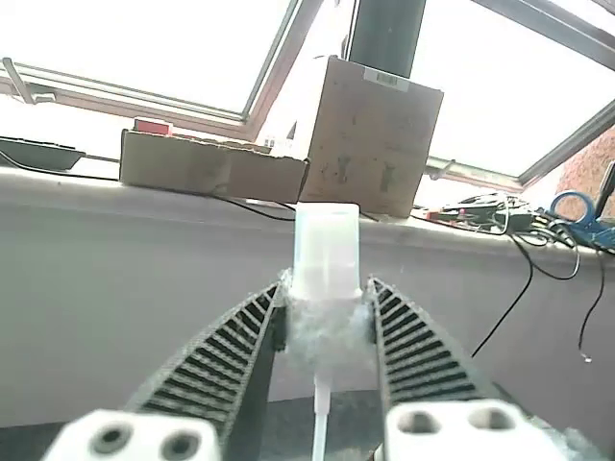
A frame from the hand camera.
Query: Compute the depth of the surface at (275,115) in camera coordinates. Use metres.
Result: About 1.061 m.
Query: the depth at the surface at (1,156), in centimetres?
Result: 46.3 cm or so.
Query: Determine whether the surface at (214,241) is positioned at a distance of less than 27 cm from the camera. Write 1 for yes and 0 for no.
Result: 0
